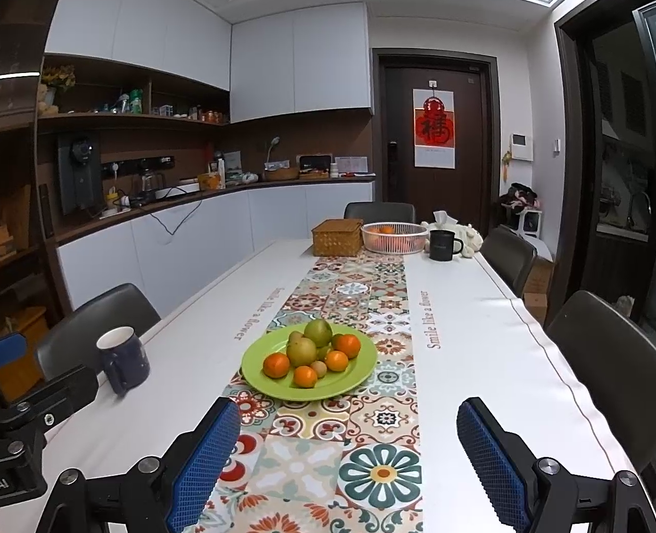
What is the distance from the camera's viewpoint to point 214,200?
1.765 m

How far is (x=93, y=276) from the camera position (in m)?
0.942

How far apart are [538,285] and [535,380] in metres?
1.814

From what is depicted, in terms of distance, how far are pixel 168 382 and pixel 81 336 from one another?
10.64 inches

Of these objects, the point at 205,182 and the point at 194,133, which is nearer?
the point at 205,182

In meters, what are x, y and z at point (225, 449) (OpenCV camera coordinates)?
(-0.037, 0.061, 0.092)

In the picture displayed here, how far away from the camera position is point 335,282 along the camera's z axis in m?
0.863

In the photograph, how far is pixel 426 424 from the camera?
35.2cm

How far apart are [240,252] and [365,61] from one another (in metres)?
1.566

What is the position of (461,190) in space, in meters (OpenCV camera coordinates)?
(1.082, -0.654, 2.386)

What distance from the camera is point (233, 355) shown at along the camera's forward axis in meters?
0.538

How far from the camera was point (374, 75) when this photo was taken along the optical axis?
197.4cm

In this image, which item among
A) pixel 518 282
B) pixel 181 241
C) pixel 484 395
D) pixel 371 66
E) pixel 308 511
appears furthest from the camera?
pixel 371 66

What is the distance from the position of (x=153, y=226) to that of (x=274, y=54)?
152.2 cm

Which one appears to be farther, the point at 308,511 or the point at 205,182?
the point at 205,182

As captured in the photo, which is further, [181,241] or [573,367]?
[181,241]

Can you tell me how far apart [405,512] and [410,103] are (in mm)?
2638

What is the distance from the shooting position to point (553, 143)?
162.3cm

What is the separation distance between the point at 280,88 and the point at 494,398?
87.47 inches

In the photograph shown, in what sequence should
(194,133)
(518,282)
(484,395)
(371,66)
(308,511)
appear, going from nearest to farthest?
1. (308,511)
2. (484,395)
3. (518,282)
4. (371,66)
5. (194,133)

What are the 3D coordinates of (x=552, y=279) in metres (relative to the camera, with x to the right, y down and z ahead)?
(1.509, 0.035, 1.740)

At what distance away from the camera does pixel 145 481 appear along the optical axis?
0.195 feet

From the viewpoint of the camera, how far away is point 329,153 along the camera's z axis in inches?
91.50
